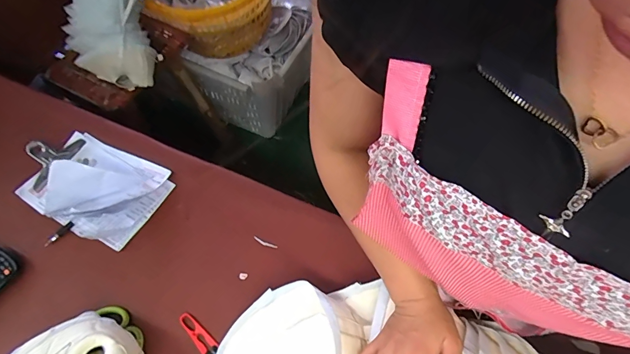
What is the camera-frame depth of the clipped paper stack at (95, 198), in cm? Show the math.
Edges: (25, 149), (158, 208)
Physical span parallel to the image plane ≈ 24.9 cm
Apparent span = √((158 − 25)² + (208 − 149)²) = 145 px
Focal length ≈ 380 px
Depth = focal length × physical span / apparent span = 380 × 24.9 / 145 = 65.3 cm
